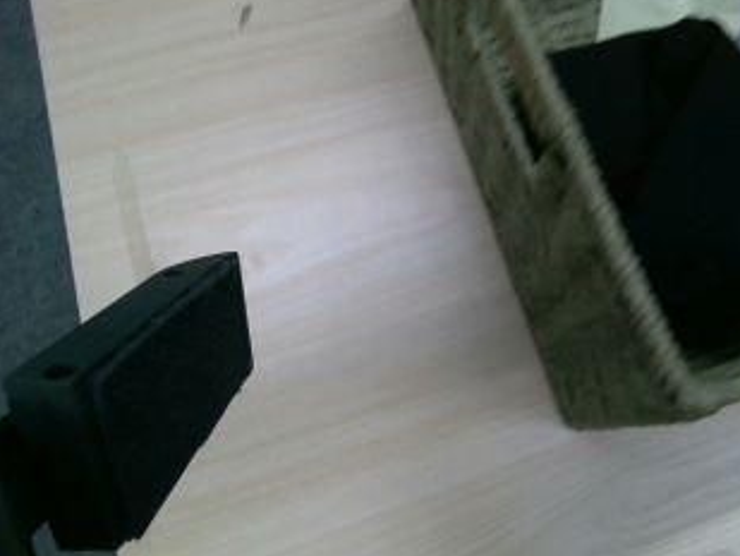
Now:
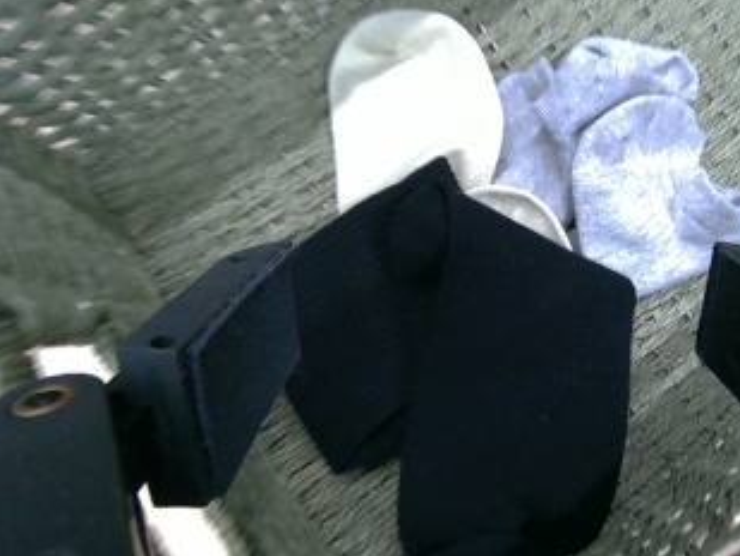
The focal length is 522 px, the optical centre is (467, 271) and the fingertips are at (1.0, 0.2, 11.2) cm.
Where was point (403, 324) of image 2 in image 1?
[650, 110]
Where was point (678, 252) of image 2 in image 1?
out of view
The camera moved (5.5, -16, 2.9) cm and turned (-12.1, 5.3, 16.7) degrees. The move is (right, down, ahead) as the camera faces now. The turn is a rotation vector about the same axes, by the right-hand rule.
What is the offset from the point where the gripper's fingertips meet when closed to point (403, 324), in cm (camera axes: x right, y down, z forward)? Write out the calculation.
Same point in image 1: (650, 110)
Lens distortion: small
With the camera's turn undone = (650, 110) rotated by (12.1, -5.3, -16.7) degrees = (539, -58)
Shift in y = -58 - 324 = -382 px
Pixels from centre = -58 - 271 = -329 px
Depth = (focal length * move down - pixels from centre * move ahead) / shift = (522 * (-16) - (-329) * 2.9) / (-382) = (-8352 - (-954.1)) / (-382) = -7397.9 / (-382) = 19.4 cm
Right of the camera = (x - centre x) * depth / focal length = (403 - 467) * 19.4 / 522 = -2.4 cm
Down from the camera = (y - centre y) * depth / focal length = (324 - 271) * 19.4 / 522 = 2.0 cm
From the fingertips = (right, down, depth) - fingertips = (-2.4, 2.0, 19.4) - (1.0, 0.2, 11.2) = (-3.4, 1.8, 8.2) cm
Is that point where the fingertips would close? no
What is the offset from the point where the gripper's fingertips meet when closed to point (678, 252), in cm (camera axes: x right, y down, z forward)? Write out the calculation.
Same point in image 1: out of view, so can't triangulate
Depth by eye ≈ 22.1 cm
Right of the camera = (x - centre x) * depth / focal length = (678 - 467) * 22.1 / 522 = 8.9 cm
Down from the camera = (y - centre y) * depth / focal length = (252 - 271) * 22.1 / 522 = -0.8 cm
From the fingertips = (right, down, depth) - fingertips = (8.9, -0.8, 22.1) - (1.0, 0.2, 11.2) = (7.9, -1.0, 10.9) cm
Is that point where the fingertips would close? no
